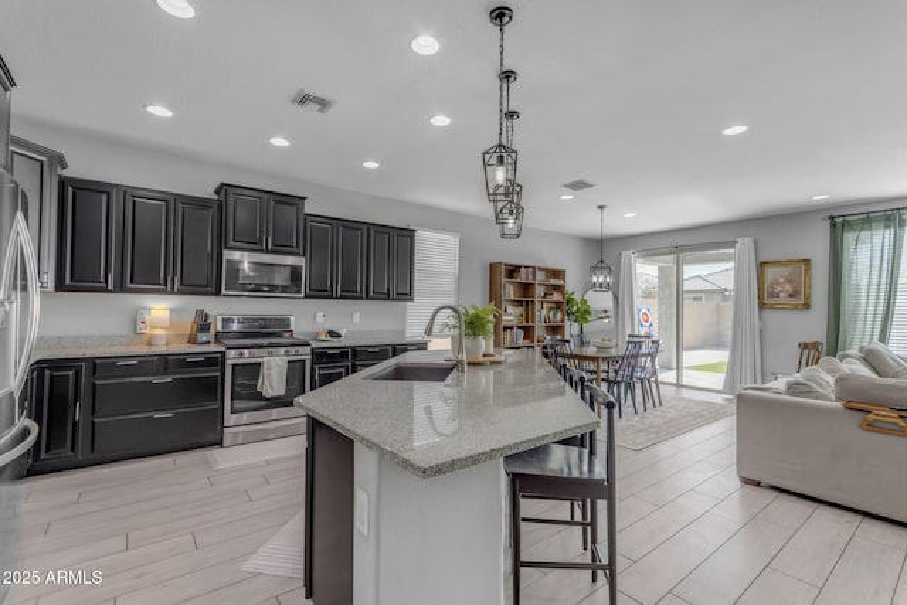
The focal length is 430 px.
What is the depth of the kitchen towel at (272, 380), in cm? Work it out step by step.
Edges: (271, 357), (271, 398)
Physical size ≈ 38.5 cm
Size in the image = 398 - 357 = 41 px
Depth = focal length × physical size / size in the image = 430 × 38.5 / 41 = 403.8 cm
